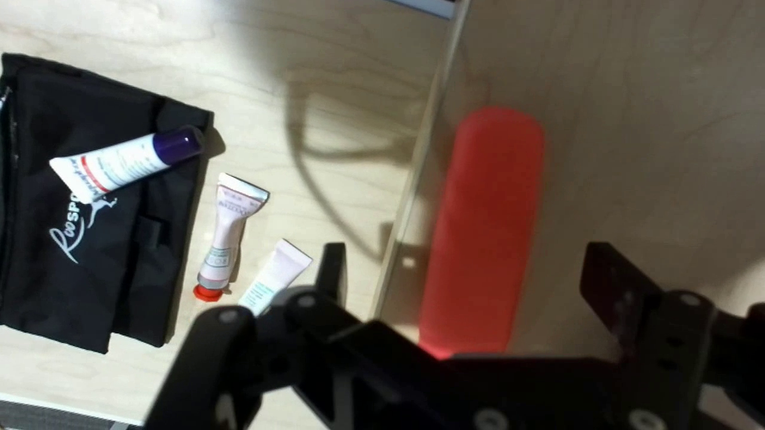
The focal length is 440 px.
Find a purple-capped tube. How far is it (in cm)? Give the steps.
Position in the image: (122, 163)
Opposite edges: (65, 182), (203, 148)
Span in pixels = √((203 − 65)² + (182 − 148)²) = 142 px
Real span ≈ 8.2 cm
Depth = focal length × real span ÷ span in pixels = 440 × 8.2 ÷ 142 = 25.4 cm
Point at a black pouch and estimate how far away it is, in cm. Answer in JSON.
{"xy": [113, 257], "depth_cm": 26.7}
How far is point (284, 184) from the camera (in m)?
0.27
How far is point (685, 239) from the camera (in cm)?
19.8
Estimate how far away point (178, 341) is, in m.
0.31
